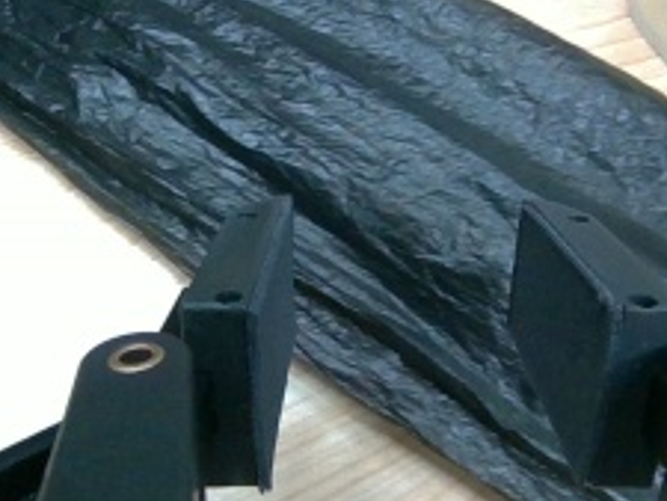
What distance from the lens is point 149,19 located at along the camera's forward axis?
186 mm

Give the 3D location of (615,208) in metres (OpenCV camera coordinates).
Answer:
(0.073, -0.011, 0.165)

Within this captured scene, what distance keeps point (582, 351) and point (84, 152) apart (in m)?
0.135

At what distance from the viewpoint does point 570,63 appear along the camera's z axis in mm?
183

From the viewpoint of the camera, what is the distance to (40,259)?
6.13 inches

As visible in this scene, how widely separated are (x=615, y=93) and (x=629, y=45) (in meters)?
0.045

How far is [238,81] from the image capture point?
0.576ft

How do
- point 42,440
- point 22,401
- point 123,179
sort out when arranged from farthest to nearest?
point 123,179
point 22,401
point 42,440

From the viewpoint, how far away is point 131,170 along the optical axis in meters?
0.164

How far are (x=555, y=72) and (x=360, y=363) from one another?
0.102 metres

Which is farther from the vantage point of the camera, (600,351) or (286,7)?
(286,7)

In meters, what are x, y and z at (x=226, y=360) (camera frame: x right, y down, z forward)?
(-0.013, 0.013, 0.076)

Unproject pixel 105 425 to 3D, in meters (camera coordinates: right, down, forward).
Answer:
(-0.022, 0.017, 0.062)

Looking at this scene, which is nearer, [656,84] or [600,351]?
[600,351]

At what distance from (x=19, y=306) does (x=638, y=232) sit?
0.496ft

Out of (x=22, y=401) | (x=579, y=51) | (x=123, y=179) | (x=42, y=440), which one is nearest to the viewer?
(x=42, y=440)

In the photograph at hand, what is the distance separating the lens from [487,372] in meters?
0.147

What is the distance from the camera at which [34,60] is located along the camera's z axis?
178 mm

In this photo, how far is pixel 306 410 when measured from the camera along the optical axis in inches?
5.75

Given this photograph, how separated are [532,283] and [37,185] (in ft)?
0.419

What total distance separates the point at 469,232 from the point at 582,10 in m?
0.112

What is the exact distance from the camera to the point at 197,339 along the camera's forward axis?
76mm

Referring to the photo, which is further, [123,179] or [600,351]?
[123,179]
